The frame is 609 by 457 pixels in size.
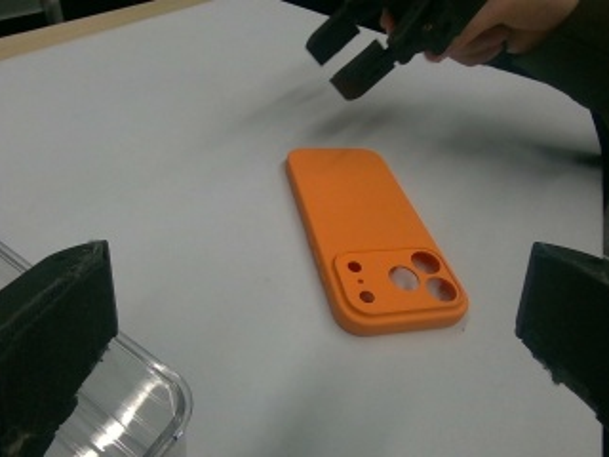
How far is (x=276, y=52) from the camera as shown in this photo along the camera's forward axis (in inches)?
18.15

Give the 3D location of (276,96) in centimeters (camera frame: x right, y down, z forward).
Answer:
(-2.6, -12.4, 38.7)

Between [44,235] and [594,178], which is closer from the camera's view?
[44,235]

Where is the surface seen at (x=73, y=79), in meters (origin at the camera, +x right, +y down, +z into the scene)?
(-0.204, -0.132, 0.351)

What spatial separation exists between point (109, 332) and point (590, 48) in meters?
0.375

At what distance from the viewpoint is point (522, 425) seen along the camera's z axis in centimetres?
19.6

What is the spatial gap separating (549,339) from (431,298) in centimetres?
14.4

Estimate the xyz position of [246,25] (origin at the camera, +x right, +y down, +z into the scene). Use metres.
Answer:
(-0.072, -0.249, 0.503)

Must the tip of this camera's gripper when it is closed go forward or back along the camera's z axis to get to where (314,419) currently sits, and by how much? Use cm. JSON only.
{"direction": "forward", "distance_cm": 6.6}

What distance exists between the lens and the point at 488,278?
26.2cm

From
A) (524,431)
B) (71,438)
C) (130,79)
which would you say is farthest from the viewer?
(130,79)

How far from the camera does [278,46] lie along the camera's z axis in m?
0.474

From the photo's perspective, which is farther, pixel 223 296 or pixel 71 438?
pixel 223 296

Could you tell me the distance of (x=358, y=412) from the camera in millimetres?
186

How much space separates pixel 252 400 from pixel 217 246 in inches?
3.66

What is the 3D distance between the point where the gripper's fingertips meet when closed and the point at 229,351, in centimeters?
10.3

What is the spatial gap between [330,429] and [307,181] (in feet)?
0.514

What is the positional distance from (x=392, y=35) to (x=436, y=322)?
18.3 centimetres

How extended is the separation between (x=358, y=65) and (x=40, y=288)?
262mm

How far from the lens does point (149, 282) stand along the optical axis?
214mm

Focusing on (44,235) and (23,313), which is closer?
(23,313)

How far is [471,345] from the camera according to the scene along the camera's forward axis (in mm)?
224

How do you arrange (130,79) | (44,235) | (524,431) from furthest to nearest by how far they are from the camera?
(130,79) > (44,235) > (524,431)

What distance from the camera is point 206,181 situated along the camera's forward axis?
0.281 metres

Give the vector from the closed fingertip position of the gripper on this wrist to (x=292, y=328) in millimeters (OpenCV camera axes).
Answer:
(-9, 43, 97)

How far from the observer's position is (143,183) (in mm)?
269

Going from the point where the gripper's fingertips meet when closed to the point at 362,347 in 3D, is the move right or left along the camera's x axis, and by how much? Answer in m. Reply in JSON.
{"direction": "right", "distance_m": 0.026}
